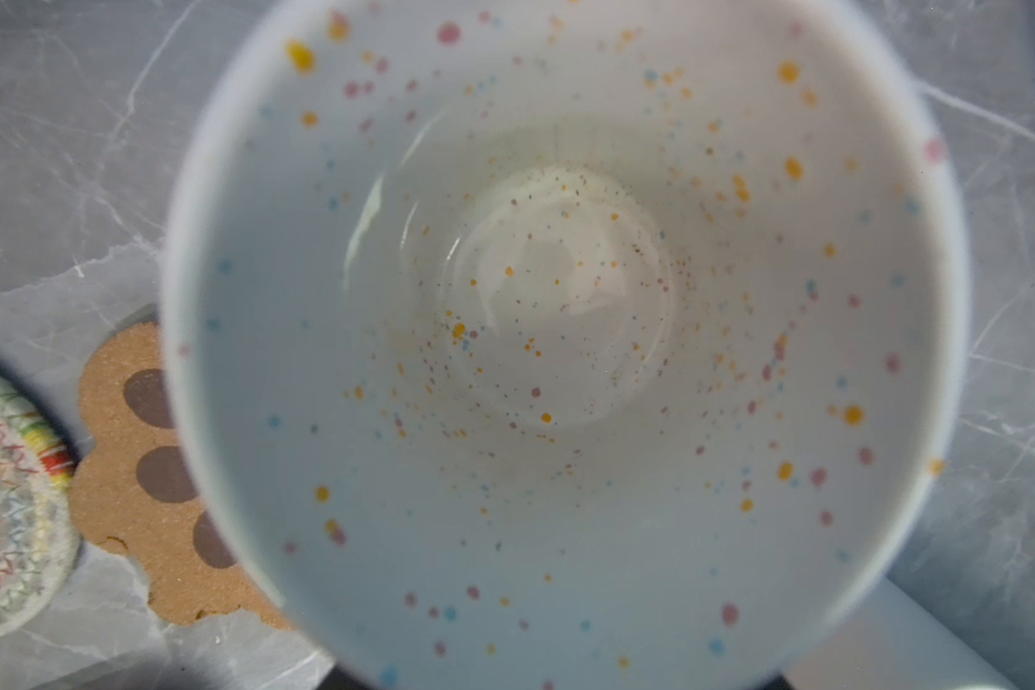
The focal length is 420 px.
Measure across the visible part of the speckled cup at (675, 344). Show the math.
True span ≈ 8.9 cm
Edge pixels: (165, 344), (964, 344)
Apparent span = 964 - 165 = 799 px
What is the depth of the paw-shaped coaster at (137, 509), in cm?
14.4
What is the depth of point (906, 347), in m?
0.051
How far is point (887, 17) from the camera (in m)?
0.143
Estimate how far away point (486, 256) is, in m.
0.130
